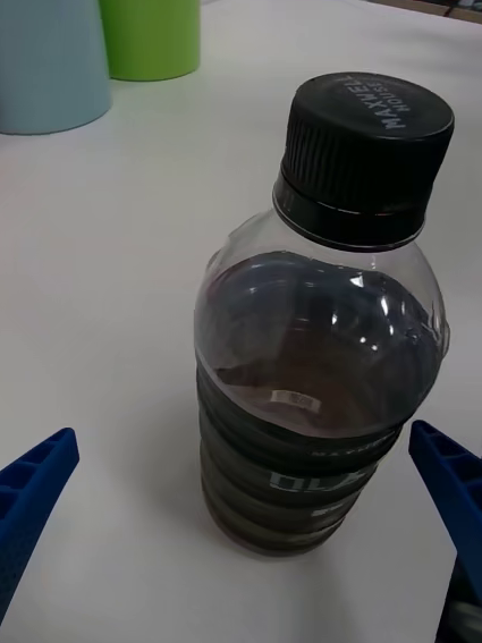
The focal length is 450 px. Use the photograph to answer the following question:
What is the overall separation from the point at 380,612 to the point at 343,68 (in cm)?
62.1

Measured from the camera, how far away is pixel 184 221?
1.147 feet

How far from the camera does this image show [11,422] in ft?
0.764

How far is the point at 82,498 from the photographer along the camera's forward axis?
0.209 meters

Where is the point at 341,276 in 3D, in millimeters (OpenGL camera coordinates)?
(22, 10, -95)

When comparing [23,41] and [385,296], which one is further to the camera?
[23,41]

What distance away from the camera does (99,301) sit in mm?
291

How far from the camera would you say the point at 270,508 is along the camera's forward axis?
0.498 feet

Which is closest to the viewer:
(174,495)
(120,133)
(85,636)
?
(85,636)

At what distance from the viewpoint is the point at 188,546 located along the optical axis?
19.7 centimetres

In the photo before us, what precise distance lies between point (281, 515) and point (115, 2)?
20.88 inches

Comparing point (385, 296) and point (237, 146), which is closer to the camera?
point (385, 296)

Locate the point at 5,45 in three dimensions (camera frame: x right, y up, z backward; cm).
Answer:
(-20.3, 23.7, -37.7)

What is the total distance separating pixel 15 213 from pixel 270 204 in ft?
0.672

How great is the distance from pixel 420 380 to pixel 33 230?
318 mm

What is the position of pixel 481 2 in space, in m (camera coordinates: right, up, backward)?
(0.710, 0.942, -1.272)

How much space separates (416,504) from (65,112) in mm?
447

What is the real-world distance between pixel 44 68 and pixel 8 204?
141mm

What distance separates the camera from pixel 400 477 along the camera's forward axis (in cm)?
22.2

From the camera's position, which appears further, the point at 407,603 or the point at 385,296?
the point at 407,603

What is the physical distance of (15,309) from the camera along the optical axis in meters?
0.285

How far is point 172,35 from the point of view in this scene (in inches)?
19.91

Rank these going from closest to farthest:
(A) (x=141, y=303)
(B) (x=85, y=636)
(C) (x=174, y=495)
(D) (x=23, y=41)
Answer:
(B) (x=85, y=636) < (C) (x=174, y=495) < (A) (x=141, y=303) < (D) (x=23, y=41)
